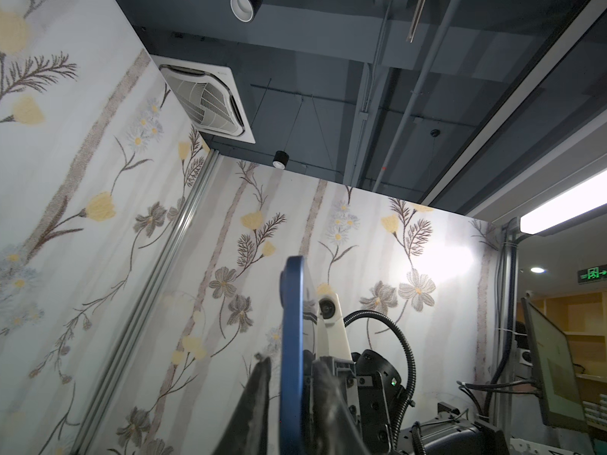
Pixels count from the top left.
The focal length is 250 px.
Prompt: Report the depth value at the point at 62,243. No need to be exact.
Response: Approx. 53 cm.

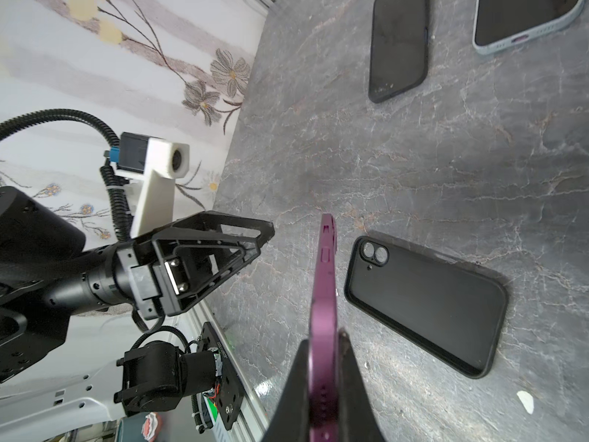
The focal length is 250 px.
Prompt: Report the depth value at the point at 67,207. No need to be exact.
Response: Approx. 59 cm.

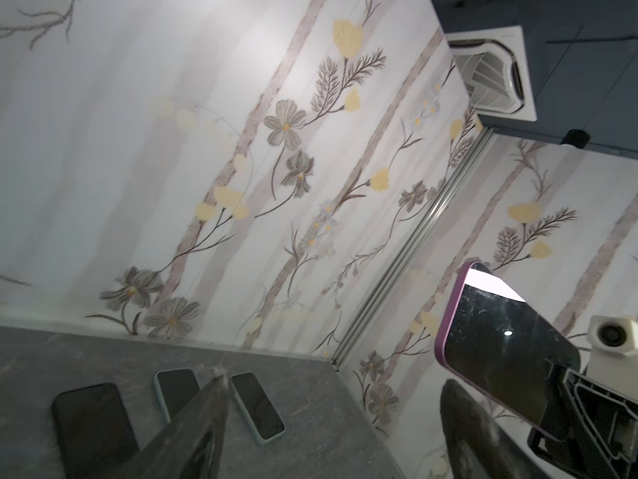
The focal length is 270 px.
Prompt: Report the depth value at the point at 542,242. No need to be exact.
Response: Approx. 69 cm.

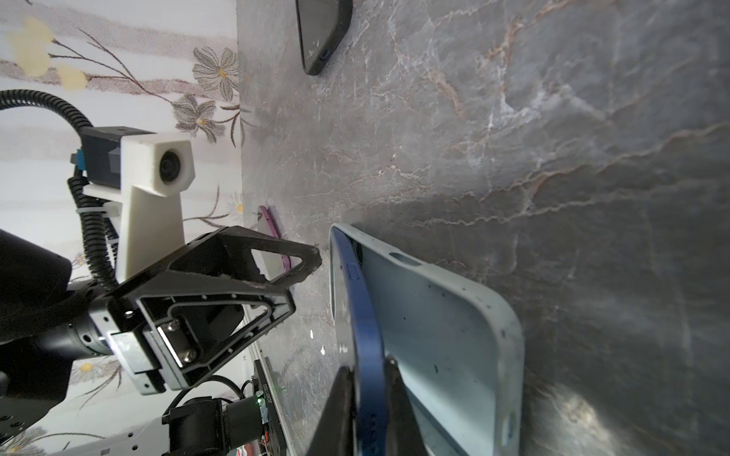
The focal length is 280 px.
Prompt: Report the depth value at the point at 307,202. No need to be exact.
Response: Approx. 28 cm.

